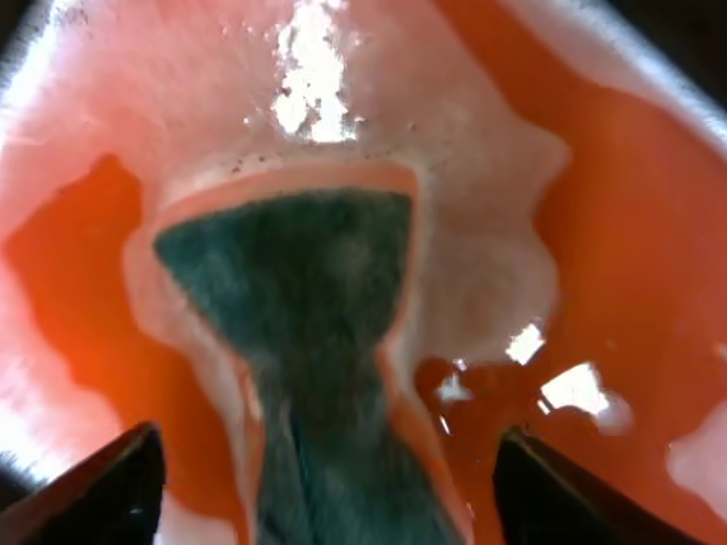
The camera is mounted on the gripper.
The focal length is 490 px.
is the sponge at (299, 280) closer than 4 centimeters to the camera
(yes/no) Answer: No
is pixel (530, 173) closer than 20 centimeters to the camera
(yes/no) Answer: Yes
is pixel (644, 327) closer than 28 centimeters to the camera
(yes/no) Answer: Yes
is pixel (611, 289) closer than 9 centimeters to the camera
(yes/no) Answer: No
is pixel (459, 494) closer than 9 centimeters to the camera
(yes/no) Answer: No
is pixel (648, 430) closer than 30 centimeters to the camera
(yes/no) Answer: Yes
